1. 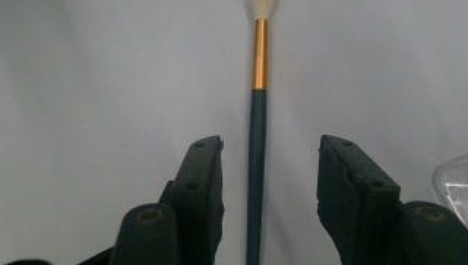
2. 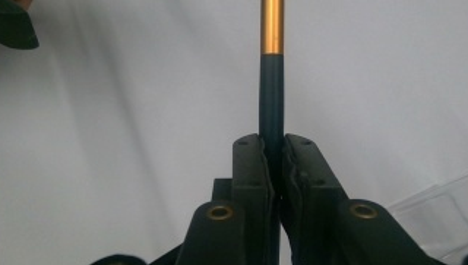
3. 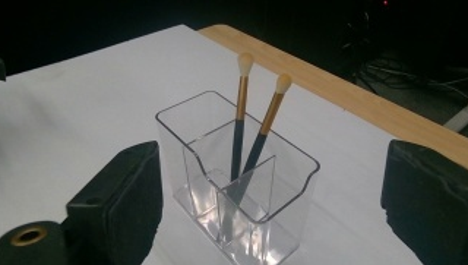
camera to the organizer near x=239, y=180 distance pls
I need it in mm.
238 millimeters.
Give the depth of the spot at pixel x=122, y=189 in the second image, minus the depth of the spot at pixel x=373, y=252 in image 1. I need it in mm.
149 millimeters.
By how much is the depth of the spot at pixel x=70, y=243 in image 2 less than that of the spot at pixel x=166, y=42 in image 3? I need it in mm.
394 millimeters.
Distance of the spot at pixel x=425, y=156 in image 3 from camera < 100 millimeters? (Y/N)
Y.
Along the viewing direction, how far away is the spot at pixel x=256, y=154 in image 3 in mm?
254 millimeters.
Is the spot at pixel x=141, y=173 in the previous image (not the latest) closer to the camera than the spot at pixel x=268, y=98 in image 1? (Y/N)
N.
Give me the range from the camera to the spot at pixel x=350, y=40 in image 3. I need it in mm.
1688 millimeters.
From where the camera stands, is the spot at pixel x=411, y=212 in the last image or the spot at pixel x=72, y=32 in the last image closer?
The spot at pixel x=411, y=212 in the last image.
